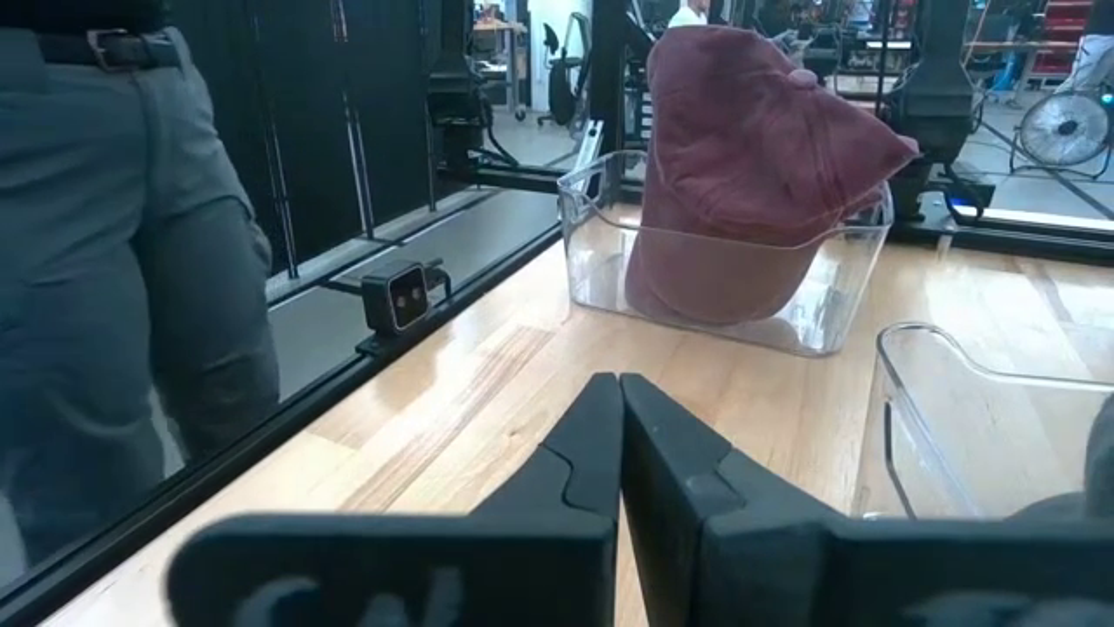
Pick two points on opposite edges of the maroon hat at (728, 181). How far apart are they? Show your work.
Physical size ≈ 21.3 cm
Edges: (641, 309), (806, 70)
Apparent size = √((806 - 641)² + (309 - 70)²) = 290 px
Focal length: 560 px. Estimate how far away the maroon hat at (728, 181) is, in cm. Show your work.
Depth = focal length · physical size / apparent size = 560 · 21.3 / 290 = 41.1 cm
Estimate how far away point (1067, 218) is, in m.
0.662
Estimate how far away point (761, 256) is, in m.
0.400
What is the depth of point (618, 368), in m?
0.423
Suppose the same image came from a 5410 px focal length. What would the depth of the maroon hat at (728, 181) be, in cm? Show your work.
Depth = focal length · physical size / apparent size = 5410 · 21.3 / 290 = 397.4 cm
